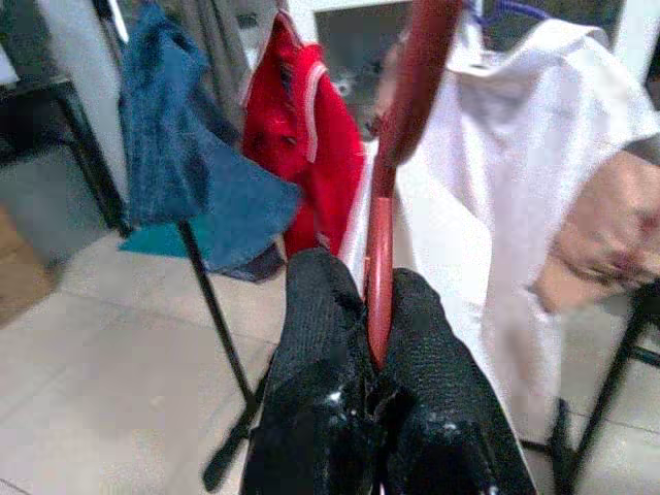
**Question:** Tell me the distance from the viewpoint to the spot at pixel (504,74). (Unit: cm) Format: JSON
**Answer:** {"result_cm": 35}

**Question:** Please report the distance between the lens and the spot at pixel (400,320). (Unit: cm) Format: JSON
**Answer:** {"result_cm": 7}

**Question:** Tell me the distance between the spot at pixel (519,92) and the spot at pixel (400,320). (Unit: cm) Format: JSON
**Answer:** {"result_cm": 35}

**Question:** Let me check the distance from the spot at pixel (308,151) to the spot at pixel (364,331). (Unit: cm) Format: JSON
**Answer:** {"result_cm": 40}

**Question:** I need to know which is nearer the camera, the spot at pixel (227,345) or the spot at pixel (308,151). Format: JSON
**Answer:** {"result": "spot at pixel (308,151)"}

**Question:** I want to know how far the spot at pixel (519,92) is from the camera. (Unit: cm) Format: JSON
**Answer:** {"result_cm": 35}

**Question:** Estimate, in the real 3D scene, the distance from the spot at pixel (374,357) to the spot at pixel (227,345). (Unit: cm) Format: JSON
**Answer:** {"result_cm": 87}

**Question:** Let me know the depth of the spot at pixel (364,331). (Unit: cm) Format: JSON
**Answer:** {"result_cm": 7}

